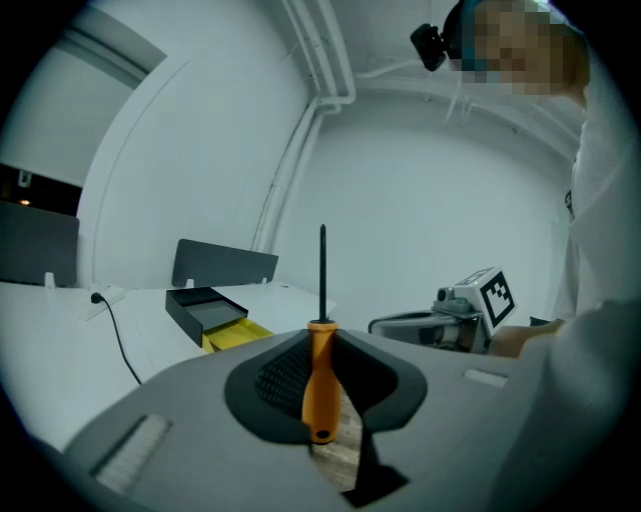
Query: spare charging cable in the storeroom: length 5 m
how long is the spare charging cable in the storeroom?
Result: The spare charging cable is 5 m long.
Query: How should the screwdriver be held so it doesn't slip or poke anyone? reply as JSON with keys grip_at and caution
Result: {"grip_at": "handle", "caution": "keep the tip pointed away from people"}
Query: Which lies at a shorter distance from the camera: the black shaft at <324, 267> or pixel <275, 173>?
Result: The black shaft at <324, 267>
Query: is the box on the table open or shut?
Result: The box on the table is open.
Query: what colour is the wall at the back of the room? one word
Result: White
